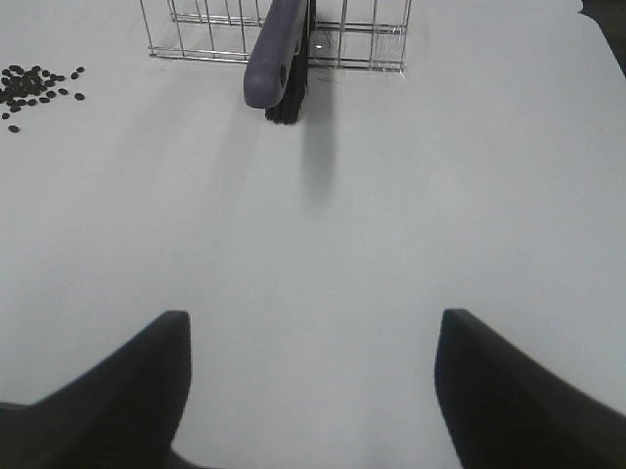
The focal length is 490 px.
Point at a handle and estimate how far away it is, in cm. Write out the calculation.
Pixel: (268, 68)
Edge pixels: (255, 45), (292, 58)
Size in pixels = √((292 − 255)² + (58 − 45)²) = 39 px
Physical size ≈ 2.8 cm
Depth = focal length × physical size / size in pixels = 490 × 2.8 / 39 = 35.2 cm
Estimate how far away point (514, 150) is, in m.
0.489
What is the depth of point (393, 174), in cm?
46.7
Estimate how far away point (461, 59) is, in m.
0.584
